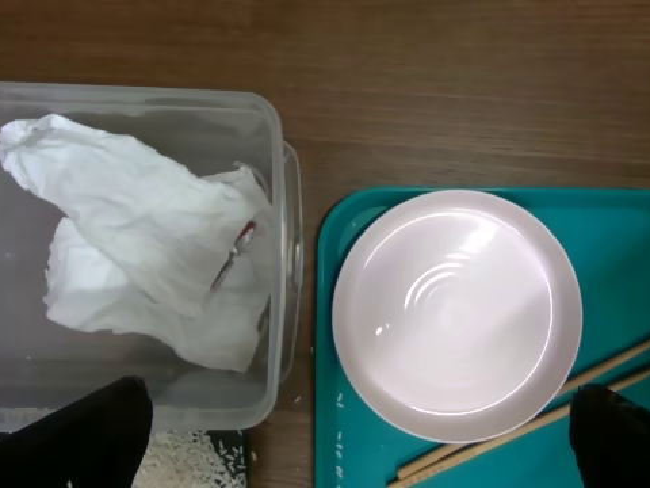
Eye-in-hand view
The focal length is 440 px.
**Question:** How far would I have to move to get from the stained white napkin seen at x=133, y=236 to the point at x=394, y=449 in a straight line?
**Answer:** 246 millimeters

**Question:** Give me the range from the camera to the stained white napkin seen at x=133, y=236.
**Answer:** 302 millimeters

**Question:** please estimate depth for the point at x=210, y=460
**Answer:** 341 millimeters

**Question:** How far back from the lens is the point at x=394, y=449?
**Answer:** 336 millimeters

